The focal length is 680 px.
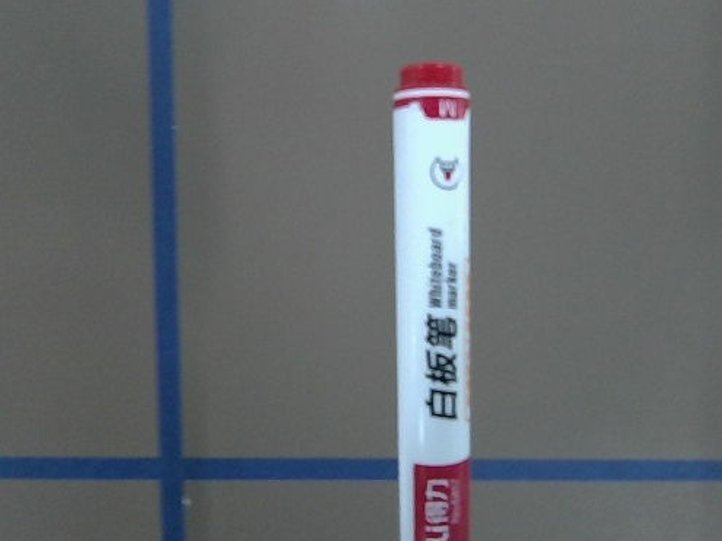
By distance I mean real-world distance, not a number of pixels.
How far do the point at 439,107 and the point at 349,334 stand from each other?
0.200 meters

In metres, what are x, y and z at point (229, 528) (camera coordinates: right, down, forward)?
(-0.061, 0.120, 0.323)

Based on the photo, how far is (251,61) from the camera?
30.4cm

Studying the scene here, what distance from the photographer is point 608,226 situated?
31.2 centimetres

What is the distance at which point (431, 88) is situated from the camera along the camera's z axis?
0.126 meters

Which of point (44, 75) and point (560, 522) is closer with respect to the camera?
point (44, 75)

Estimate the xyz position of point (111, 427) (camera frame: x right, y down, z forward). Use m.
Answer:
(-0.114, 0.072, 0.317)

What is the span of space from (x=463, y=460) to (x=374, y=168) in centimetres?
19.6

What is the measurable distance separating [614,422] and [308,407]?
0.476 feet

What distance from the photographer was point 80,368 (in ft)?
1.031

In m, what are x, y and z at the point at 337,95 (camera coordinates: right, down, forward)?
(-0.011, -0.080, 0.306)

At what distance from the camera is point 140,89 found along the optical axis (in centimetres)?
30.4

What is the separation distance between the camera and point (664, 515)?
32.5 centimetres

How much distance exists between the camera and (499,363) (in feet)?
1.042

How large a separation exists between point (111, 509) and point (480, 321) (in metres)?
0.191

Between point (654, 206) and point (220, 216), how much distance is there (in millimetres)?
201

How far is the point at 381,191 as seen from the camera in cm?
31.1

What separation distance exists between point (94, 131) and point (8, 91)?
0.042 metres

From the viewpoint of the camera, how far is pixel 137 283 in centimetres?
31.1

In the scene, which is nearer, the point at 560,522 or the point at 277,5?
the point at 277,5
